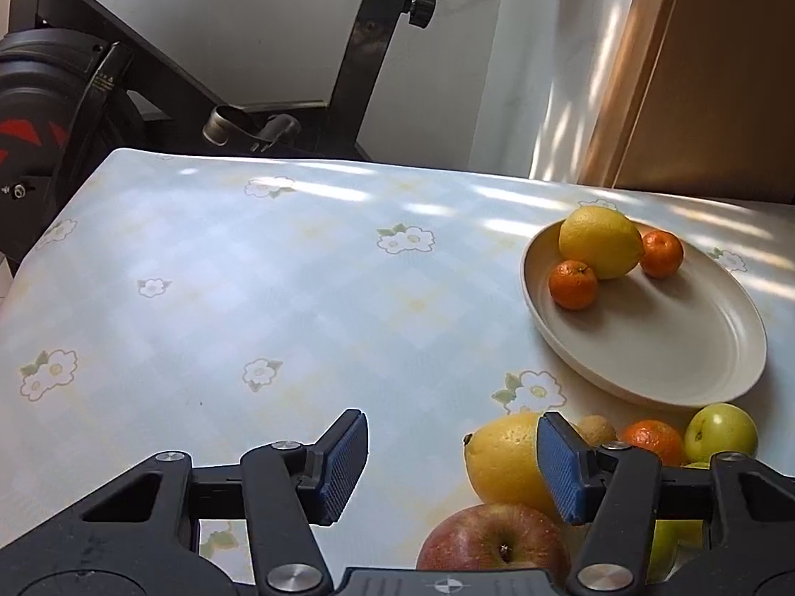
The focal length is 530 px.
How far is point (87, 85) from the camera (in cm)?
62.1
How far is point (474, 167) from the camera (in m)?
1.152
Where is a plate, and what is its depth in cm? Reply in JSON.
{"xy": [680, 340], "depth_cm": 36.4}
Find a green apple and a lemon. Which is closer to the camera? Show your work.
Green apple: pixel (720, 426), depth ~ 26.5 cm
Lemon: pixel (598, 238), depth ~ 36.7 cm
Comparison: 26.5 < 36.7
Closer: green apple
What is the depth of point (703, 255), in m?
0.412
